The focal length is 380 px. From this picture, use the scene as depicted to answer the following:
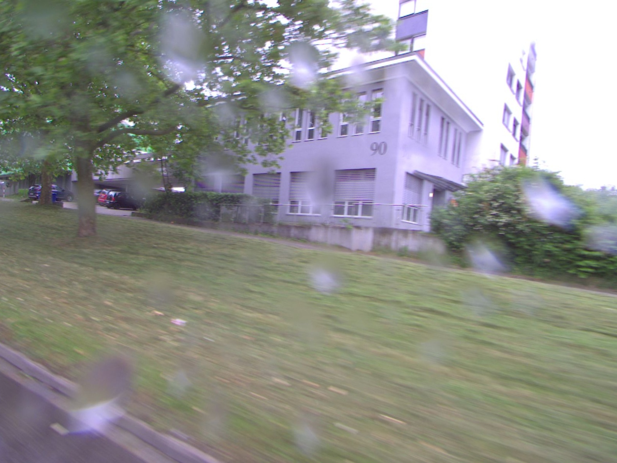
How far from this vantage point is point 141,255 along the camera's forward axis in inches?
362

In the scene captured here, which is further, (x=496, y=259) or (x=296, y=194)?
(x=296, y=194)

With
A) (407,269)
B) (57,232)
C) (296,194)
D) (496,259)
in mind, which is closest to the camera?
(407,269)

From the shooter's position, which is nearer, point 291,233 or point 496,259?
point 496,259

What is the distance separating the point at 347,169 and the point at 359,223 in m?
2.73

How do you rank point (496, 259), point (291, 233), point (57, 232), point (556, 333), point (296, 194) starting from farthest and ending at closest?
point (296, 194) > point (291, 233) > point (496, 259) > point (57, 232) > point (556, 333)

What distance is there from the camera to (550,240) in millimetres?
13202

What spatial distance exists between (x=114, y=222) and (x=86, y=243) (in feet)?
21.9

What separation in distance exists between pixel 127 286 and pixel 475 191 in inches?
505

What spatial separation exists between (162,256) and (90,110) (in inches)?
149

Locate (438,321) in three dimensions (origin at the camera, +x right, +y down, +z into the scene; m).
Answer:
(1.83, 1.23, 5.48)

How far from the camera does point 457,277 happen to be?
9.47 m

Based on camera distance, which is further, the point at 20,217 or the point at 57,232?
the point at 20,217

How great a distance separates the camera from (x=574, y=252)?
1279 centimetres

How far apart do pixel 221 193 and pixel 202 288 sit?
19.3 metres

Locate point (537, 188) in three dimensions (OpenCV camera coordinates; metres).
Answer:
(7.65, -1.37, 13.21)

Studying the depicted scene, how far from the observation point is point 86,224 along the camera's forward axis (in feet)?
34.3

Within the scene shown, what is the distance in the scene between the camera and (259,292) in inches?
250

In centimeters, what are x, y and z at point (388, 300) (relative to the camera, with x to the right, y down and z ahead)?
(131, 109, 628)

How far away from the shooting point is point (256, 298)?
19.7ft

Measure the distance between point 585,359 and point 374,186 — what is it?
14037 mm

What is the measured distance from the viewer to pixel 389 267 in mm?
9977

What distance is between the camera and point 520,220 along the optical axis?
1326cm
